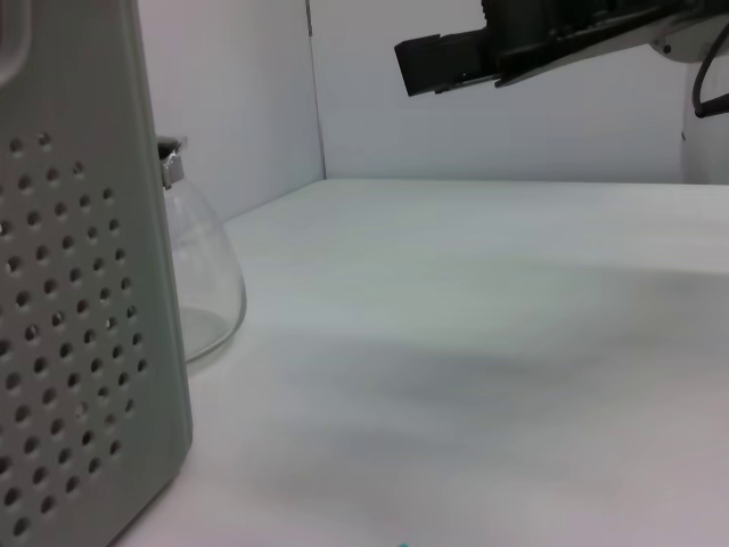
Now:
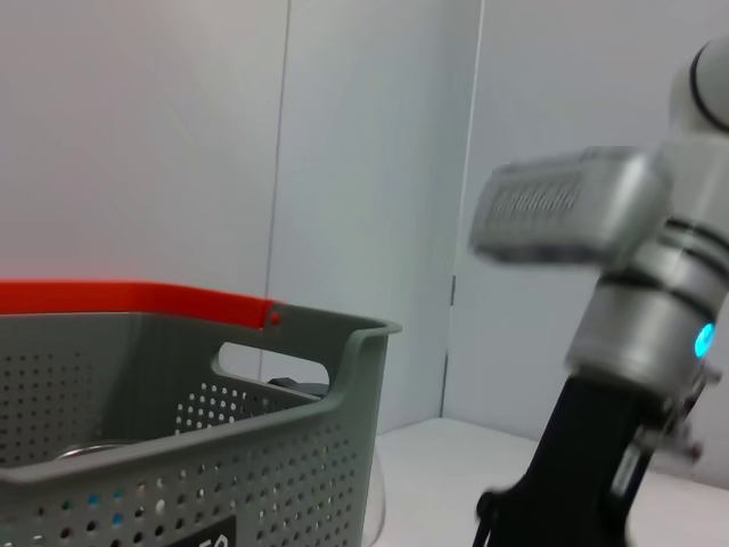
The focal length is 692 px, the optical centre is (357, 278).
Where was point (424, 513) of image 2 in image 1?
[307, 282]
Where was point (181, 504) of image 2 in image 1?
out of view
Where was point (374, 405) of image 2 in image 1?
[127, 99]
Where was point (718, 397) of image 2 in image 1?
[640, 75]
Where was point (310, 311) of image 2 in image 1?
out of view
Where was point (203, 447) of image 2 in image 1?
out of view
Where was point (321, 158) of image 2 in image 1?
out of view
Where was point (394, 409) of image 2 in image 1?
[263, 177]
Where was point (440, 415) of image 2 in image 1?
[323, 177]
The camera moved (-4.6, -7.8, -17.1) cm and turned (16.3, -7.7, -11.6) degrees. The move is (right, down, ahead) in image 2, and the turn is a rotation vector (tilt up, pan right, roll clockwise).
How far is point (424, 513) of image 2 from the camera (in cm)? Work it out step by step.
Match in image 1: (307, 282)
Lens distortion: small
Without the rotation = (307, 282) rotated by (-16.3, 7.7, 11.6) degrees = (380, 482)
Parallax in x = 380 - 424 = -44 px
Pixels from centre = 380 - 357 = 23 px
Depth = (focal length * move right - pixels from centre * move ahead) / parallax = (692 * (-4.6) - 23 * (-17.1)) / (-44) = (-3183.2 - (-393.3)) / (-44) = -2789.9 / (-44) = 63.4 cm
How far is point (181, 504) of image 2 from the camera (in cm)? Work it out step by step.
Match in image 1: out of view, so can't triangulate
Depth ≈ 29.2 cm
